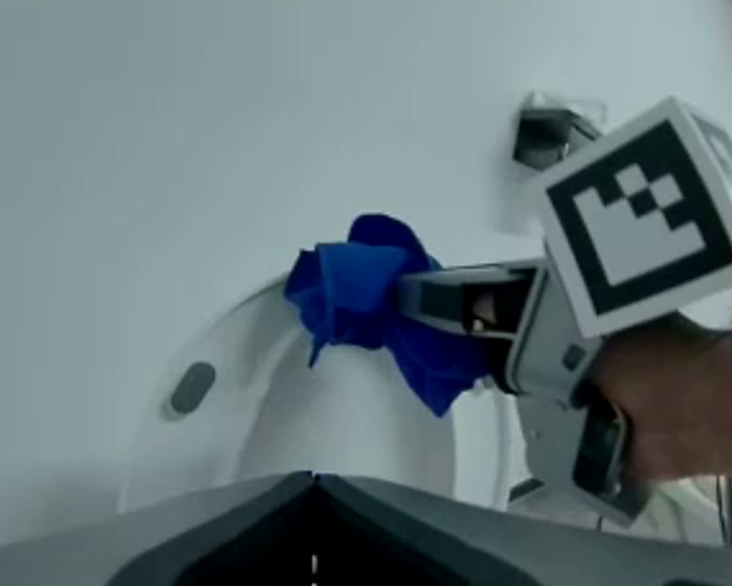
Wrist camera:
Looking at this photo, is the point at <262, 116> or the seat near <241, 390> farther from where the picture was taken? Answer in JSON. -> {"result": "point at <262, 116>"}
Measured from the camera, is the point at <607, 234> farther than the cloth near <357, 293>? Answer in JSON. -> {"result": false}
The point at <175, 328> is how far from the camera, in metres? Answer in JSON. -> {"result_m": 0.476}
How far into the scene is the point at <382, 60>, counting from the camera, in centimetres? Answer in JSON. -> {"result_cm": 51.9}
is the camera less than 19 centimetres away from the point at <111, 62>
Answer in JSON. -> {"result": false}
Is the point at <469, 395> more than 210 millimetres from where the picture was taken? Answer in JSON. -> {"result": true}
